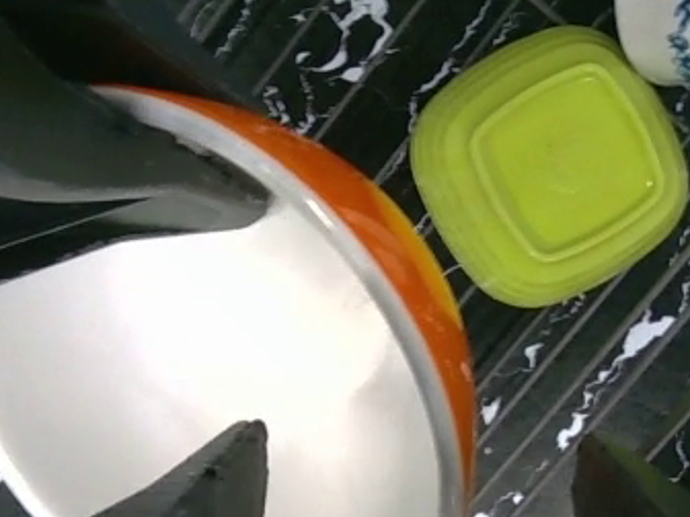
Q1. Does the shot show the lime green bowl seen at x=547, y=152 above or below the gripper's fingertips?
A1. Above

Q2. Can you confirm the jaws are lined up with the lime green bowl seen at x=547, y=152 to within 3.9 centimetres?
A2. No

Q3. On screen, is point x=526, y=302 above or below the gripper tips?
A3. Above

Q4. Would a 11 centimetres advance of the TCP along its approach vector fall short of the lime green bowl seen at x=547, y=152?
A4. Yes

